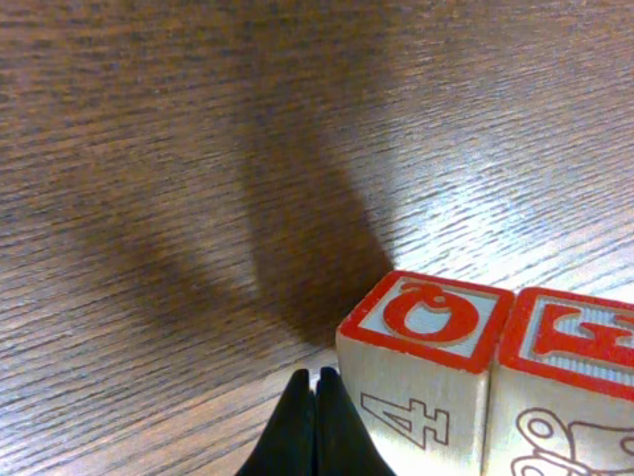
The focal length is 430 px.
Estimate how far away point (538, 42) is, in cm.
10.4
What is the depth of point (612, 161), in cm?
12.9
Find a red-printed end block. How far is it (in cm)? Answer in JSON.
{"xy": [432, 317], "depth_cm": 8.7}
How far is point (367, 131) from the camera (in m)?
0.092
